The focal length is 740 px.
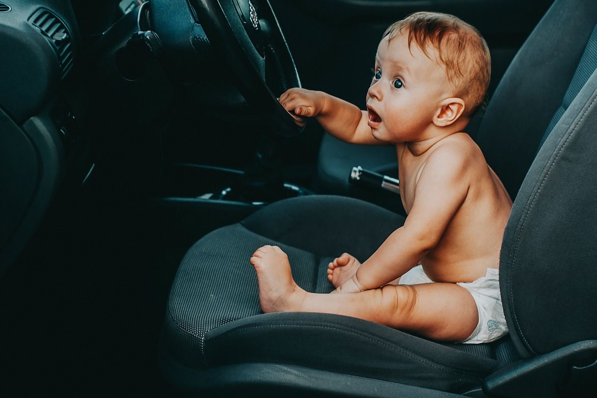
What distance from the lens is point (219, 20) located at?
47.1 inches

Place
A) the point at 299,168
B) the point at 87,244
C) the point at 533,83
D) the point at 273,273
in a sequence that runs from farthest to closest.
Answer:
the point at 299,168, the point at 87,244, the point at 533,83, the point at 273,273

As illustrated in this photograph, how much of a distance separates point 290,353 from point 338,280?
0.86 ft

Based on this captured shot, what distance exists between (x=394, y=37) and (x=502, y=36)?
1.28m

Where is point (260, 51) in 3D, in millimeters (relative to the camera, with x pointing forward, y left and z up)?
(1450, 75, 292)

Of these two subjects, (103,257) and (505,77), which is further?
(103,257)

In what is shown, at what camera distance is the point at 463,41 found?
4.12 feet

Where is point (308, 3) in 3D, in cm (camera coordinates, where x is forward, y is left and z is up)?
(258, -3, 68)

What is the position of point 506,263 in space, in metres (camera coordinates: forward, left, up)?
(1.12, -0.31, -0.09)

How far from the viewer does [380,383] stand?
1.15 metres

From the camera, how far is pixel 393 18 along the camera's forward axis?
8.34ft

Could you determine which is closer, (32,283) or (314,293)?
(314,293)

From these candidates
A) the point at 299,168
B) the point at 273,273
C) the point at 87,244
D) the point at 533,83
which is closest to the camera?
the point at 273,273

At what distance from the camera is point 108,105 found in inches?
63.6

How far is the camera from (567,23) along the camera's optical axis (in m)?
1.43

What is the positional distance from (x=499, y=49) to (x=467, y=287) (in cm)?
132

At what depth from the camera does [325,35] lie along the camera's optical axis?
2.61 metres

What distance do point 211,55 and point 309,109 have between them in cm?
22

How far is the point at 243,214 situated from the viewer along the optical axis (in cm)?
193

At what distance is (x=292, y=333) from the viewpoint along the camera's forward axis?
1119mm

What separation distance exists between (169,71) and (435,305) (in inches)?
27.1

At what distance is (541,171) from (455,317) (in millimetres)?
315

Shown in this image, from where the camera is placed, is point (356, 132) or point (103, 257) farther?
point (103, 257)
